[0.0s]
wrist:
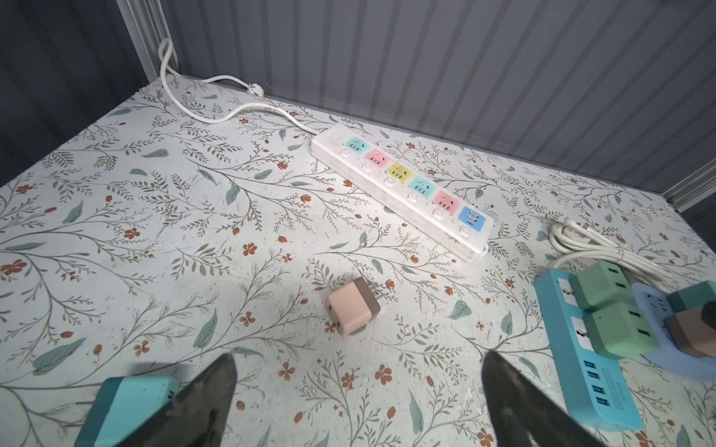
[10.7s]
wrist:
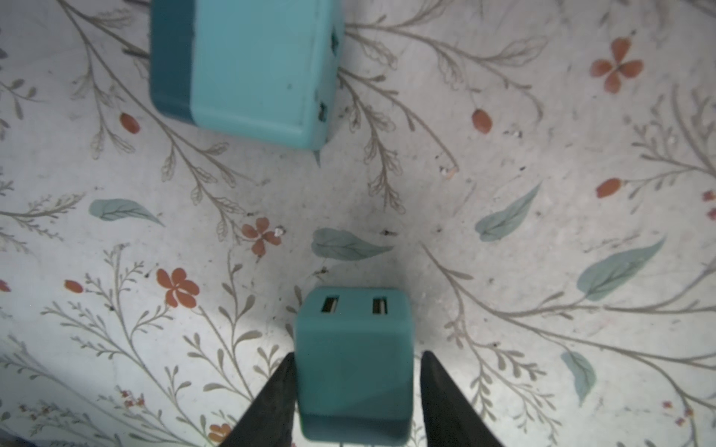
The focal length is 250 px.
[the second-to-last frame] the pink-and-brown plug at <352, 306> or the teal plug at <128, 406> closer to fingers pink-and-brown plug
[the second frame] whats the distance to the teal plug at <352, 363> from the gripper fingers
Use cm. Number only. 1.6
